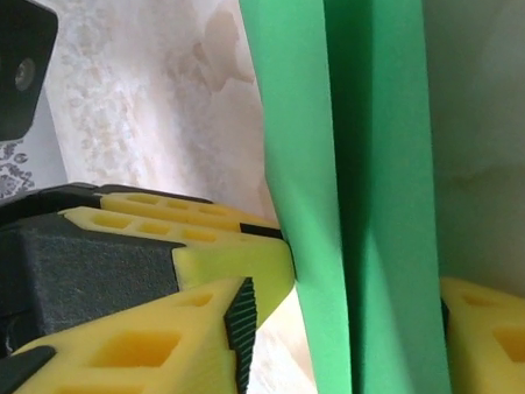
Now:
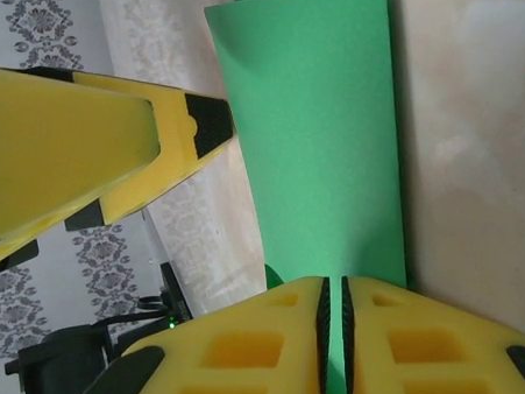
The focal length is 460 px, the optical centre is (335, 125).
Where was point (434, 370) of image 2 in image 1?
on the gripper
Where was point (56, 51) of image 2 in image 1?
[5, 170]
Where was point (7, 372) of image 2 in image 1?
out of view
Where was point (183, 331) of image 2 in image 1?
on the gripper
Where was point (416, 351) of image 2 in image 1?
on the gripper
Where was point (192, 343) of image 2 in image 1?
on the gripper
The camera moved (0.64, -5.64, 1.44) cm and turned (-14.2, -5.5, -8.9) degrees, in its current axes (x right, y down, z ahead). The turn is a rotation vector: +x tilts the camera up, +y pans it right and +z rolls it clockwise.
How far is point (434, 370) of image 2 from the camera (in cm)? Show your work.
In image 1: it moves with the camera, so can't triangulate
Depth by eye ≈ 5.8 cm
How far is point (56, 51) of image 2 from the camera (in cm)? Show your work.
In image 1: (5, 170)
Lens distortion: small
Without the rotation = (5, 170) rotated by (14.2, 5.5, 8.9) degrees = (68, 10)
Disparity in y = 10 - 51 = -41 px
Pixels from centre = 10 - 125 = -115 px
Depth = (focal length × move down - pixels from centre × move ahead) / disparity = (460 × (-5.64) - (-115) × 1.44) / (-41) = (-2594.4 - (-165.6)) / (-41) = -2428.8 / (-41) = 59.2 cm
